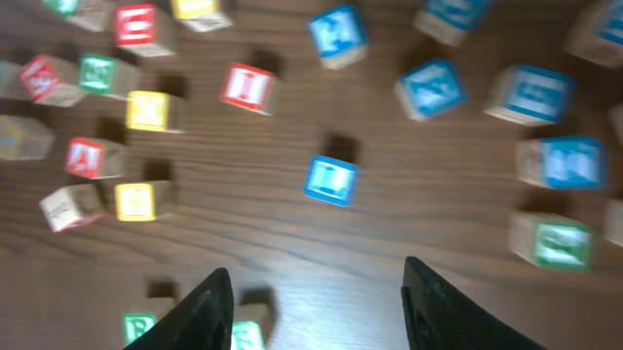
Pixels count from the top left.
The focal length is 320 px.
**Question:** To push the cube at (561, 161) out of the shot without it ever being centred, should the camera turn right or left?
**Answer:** left

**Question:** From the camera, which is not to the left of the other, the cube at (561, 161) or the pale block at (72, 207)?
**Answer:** the cube

